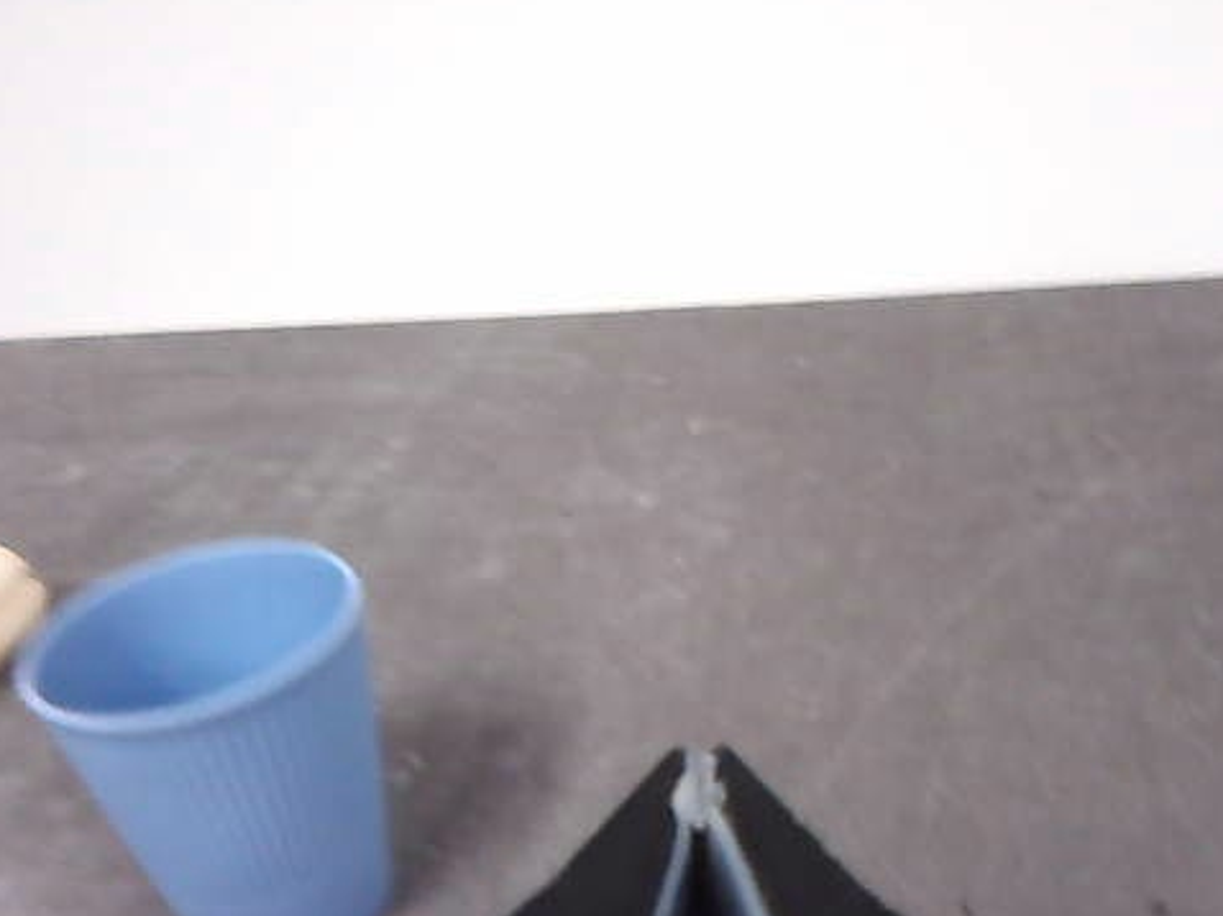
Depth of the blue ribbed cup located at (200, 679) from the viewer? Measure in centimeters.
34.1cm

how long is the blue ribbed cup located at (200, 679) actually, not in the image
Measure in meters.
0.120m

